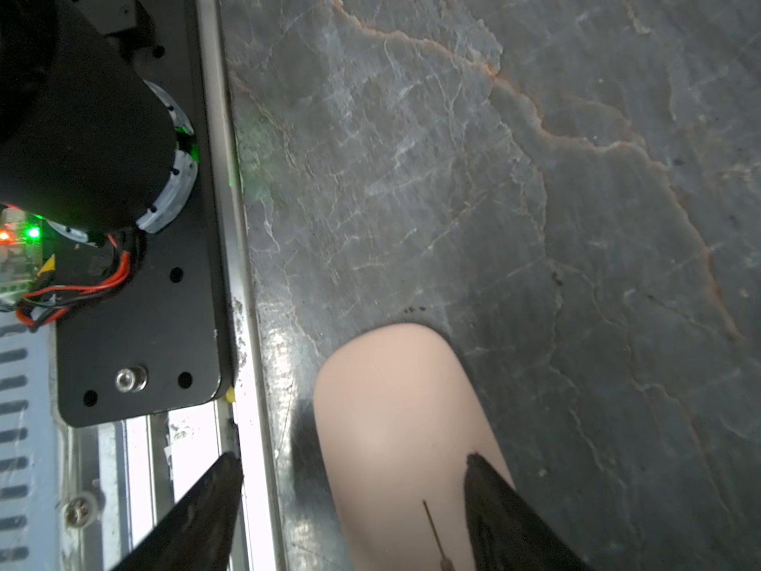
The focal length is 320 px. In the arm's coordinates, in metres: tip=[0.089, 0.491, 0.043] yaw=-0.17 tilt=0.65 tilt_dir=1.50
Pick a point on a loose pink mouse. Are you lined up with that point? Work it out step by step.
Loose pink mouse: at (399, 395)
Spot straight below the gripper: (359, 456)
Offset right in the image ≈ 0.013 m
Offset up in the image ≈ 0.018 m
Image right, in the arm's axes = (cos(yaw), sin(yaw)) = (cos(-0.17), sin(-0.17)) = (0.986, -0.169)
Image up, in the arm's axes = (-sin(yaw), cos(yaw)) = (0.169, 0.986)
Move = offset right × image right + offset up × image up = 0.013 × (0.986, -0.169) + 0.018 × (0.169, 0.986) = (0.016, 0.016) m
Goal = tip + move = (0.089, 0.491) + (0.016, 0.016) = (0.105, 0.507) m
Distance to move = √(0.016² + 0.016²) = 0.023 m
Lined up (within 0.02 m)? 0.023 ≥ 0.02, so no
